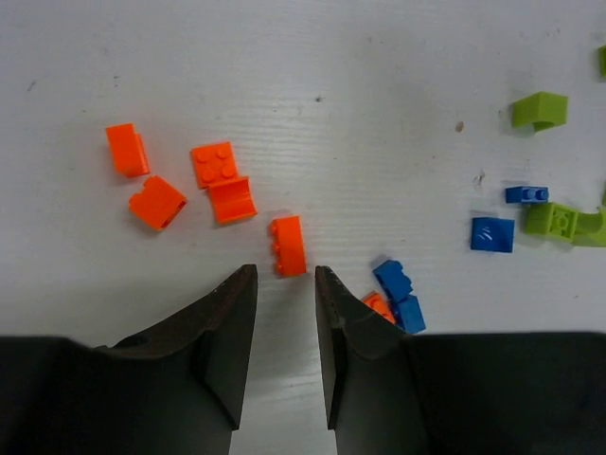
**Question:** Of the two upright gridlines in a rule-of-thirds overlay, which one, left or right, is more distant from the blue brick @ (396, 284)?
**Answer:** Left

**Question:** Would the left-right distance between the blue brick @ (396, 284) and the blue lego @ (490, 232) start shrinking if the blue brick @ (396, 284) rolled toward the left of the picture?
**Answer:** No

